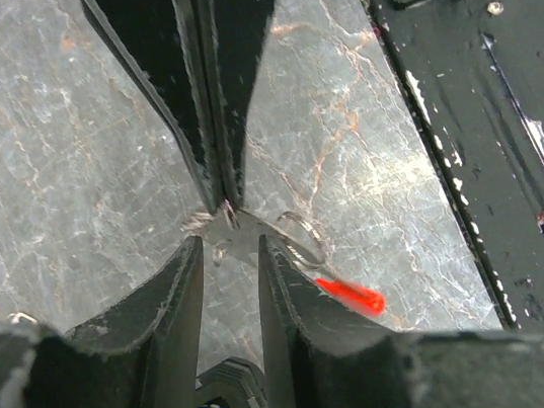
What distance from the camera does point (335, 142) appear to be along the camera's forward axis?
34.6 cm

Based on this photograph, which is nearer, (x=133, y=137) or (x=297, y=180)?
(x=297, y=180)

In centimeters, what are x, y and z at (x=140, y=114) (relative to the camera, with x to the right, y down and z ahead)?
(-11.8, -7.9, 37.9)

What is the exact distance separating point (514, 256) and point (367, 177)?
0.364 ft

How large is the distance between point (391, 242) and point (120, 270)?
0.22 m

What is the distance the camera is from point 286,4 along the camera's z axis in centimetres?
37.4

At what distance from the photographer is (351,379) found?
4.6 cm

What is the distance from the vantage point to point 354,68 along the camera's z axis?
354 millimetres

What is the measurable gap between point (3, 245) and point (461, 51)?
0.42m

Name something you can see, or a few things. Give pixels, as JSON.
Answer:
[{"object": "ring", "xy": [302, 230]}]

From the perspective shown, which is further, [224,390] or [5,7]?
[5,7]

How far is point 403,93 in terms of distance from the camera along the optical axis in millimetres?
349

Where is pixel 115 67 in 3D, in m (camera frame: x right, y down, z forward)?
(-0.145, -0.127, 0.392)

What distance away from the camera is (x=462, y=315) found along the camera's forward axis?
0.31m

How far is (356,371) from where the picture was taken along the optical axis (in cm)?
4.4

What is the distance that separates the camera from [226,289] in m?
0.34

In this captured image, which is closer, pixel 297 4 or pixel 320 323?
pixel 320 323

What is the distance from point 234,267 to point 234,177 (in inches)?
8.77
